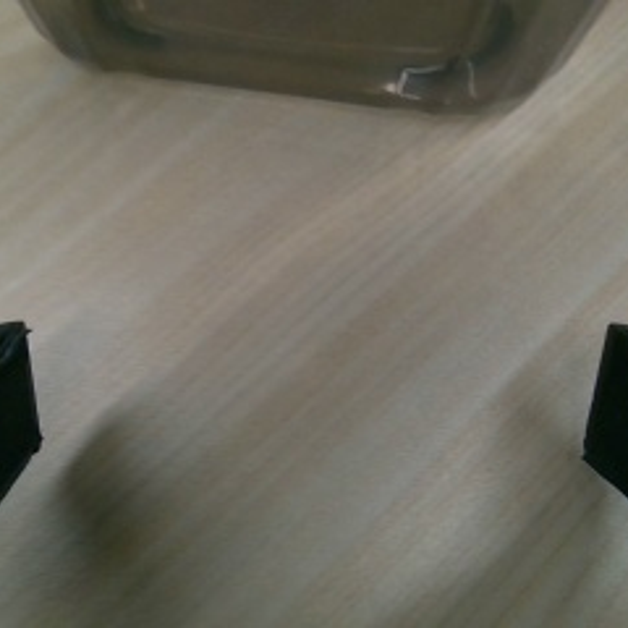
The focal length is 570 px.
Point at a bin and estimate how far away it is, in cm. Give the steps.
Position in the image: (320, 45)
Edge pixels: (74, 57), (566, 57)
Size in the image = 566 - 74 = 492 px
Physical size ≈ 12.2 cm
Distance from the camera = focal length * physical size / size in the image = 570 * 12.2 / 492 = 14.1 cm
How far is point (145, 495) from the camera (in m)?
0.10
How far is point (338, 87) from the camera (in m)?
0.14
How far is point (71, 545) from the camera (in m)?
0.10
